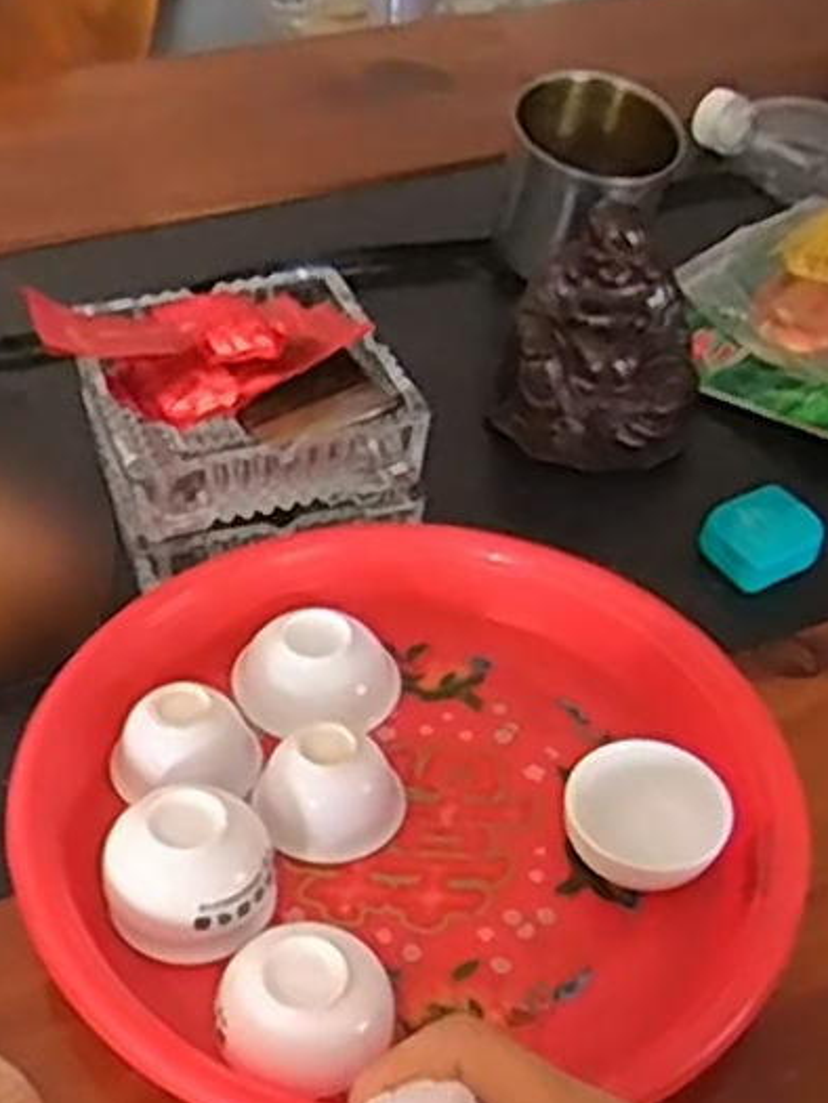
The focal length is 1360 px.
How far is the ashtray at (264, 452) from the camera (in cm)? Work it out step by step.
Edges: (102, 478), (422, 394)
Physical size ≈ 13.7 cm
Size in pixels = √((422 − 102)² + (478 − 394)²) = 331 px
Depth = focal length × physical size ÷ size in pixels = 1360 × 13.7 ÷ 331 = 56.3 cm
